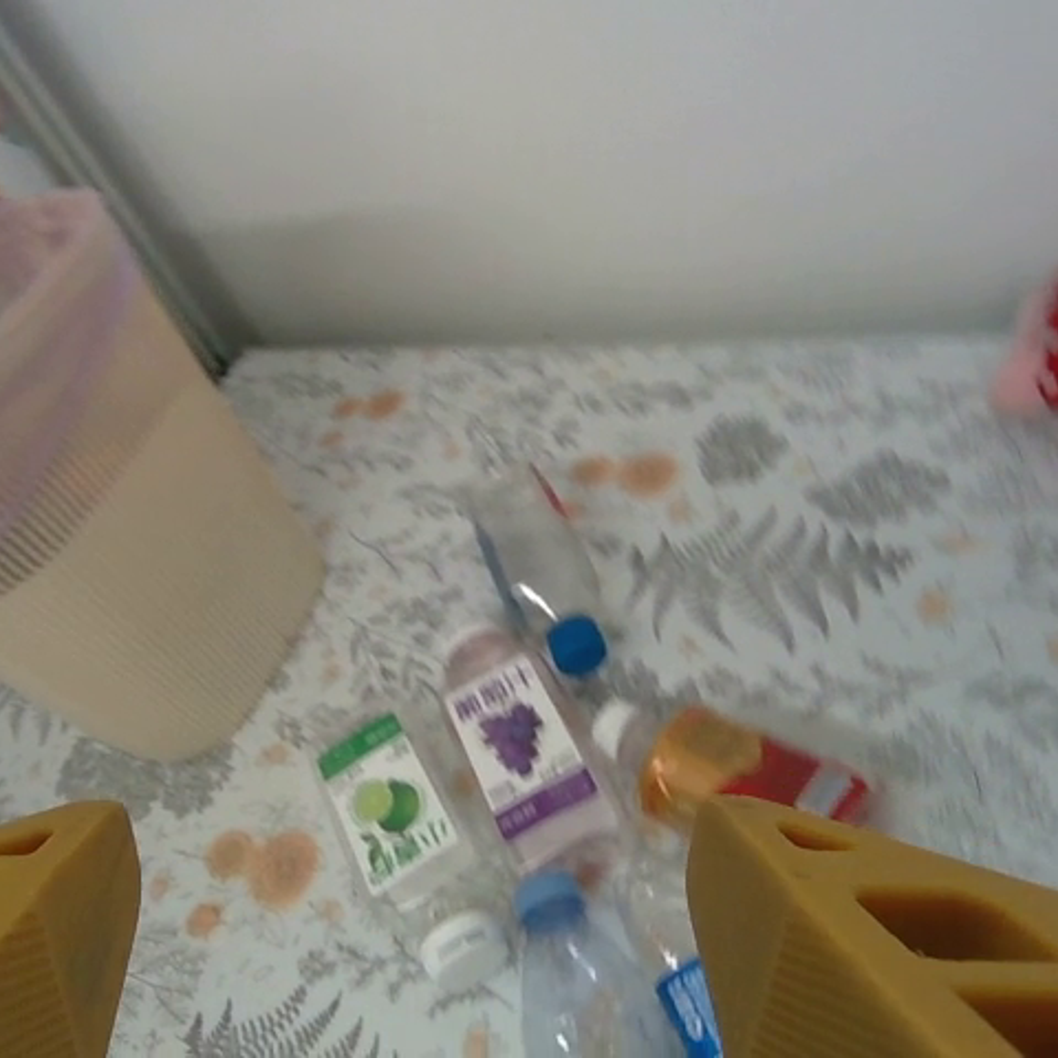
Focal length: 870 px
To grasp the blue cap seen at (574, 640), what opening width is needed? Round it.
around 3 centimetres
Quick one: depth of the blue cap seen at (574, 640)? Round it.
around 48 centimetres
